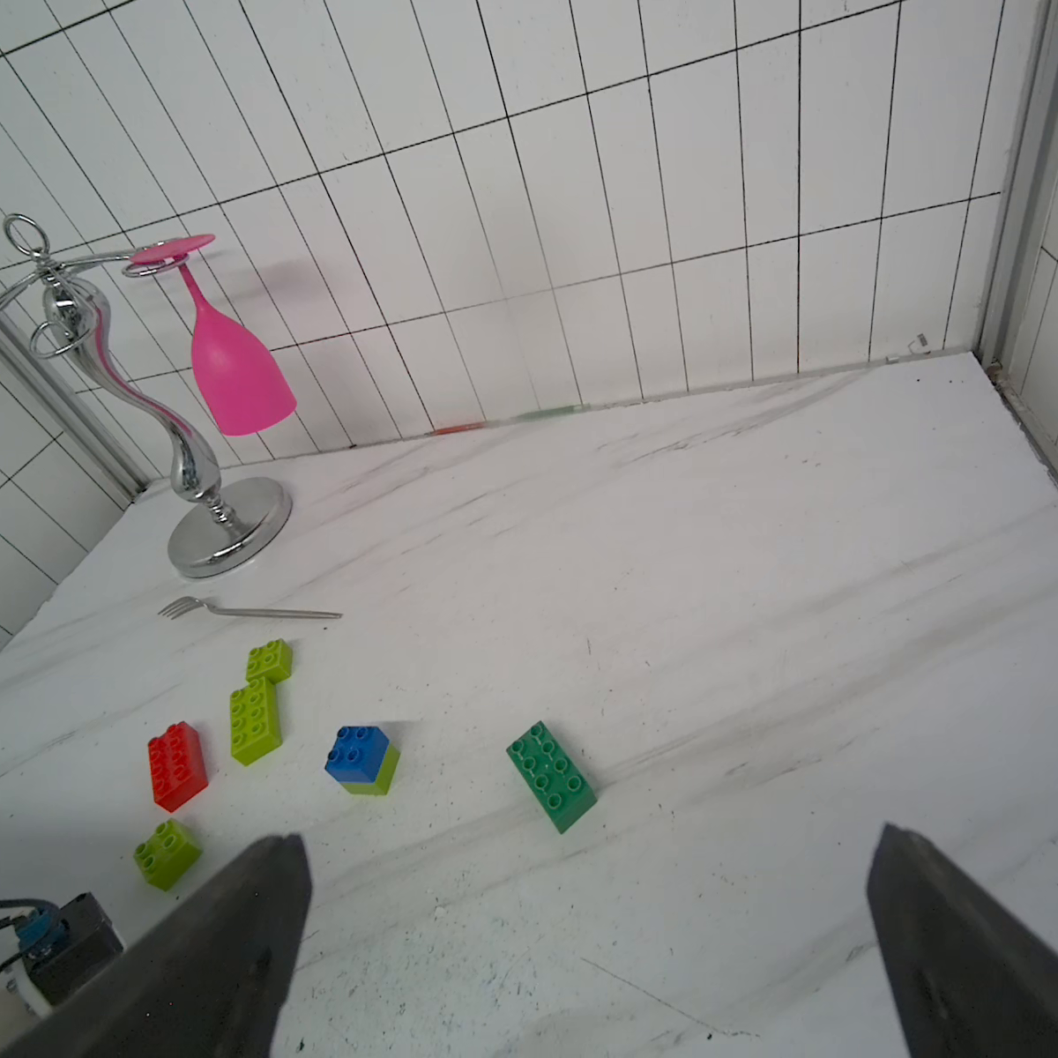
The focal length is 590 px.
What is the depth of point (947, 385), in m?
0.605
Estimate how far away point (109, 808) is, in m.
0.490
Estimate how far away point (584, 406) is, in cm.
75.7
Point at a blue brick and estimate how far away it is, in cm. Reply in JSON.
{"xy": [363, 743], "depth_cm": 43.1}
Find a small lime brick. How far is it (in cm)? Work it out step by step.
Position in the image: (257, 736)
Endpoints: (255, 680), (256, 759)
Apparent size = sqrt((256 - 255)^2 + (759 - 680)^2) = 79 px
Real size ≈ 6.5 cm
Distance from the camera = focal length * real size / apparent size = 590 * 6.5 / 79 = 48.5 cm
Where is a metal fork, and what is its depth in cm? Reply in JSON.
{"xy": [187, 604], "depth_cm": 65.1}
